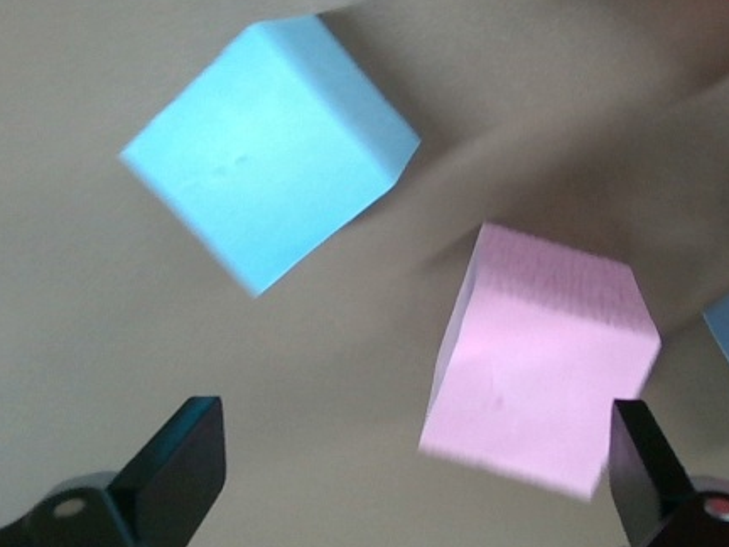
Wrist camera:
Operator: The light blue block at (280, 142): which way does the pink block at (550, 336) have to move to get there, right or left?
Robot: left
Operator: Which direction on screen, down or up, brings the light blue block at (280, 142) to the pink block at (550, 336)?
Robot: down
